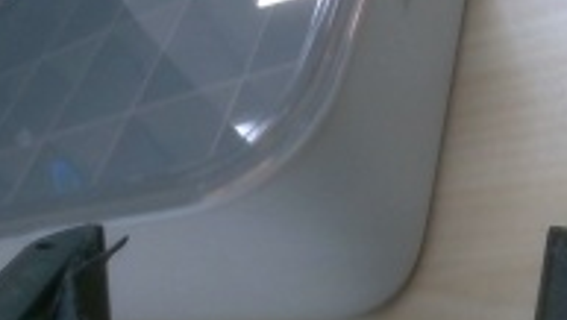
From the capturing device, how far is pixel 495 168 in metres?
0.236

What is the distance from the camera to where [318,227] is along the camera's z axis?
186 millimetres

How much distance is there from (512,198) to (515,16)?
0.328ft

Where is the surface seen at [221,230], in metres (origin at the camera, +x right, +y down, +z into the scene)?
(-0.018, 0.021, 0.189)

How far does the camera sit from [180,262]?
8.53 inches

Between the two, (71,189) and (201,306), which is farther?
(201,306)

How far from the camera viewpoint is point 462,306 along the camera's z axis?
204mm

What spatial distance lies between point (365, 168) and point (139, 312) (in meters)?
0.132

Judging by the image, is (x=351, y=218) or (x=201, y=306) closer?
(x=351, y=218)

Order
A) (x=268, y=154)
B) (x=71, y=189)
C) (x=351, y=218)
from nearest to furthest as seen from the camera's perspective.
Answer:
(x=268, y=154) < (x=351, y=218) < (x=71, y=189)

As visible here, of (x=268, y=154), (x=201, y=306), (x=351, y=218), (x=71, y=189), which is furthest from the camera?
(x=201, y=306)

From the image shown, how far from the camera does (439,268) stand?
0.719ft

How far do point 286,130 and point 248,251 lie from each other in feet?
0.160

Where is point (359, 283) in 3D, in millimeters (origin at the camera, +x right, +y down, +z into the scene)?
(25, 41, 207)

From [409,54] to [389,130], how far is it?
0.117 feet

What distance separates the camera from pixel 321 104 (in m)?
0.165

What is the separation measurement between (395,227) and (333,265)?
23 mm

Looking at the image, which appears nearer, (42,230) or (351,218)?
(351,218)

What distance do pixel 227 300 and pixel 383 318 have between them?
0.058m

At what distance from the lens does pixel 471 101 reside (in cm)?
26.5

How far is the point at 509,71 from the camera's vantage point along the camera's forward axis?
26.6cm

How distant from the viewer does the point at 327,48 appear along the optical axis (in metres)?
0.175

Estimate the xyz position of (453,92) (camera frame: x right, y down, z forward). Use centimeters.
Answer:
(7.1, -2.8, 27.4)
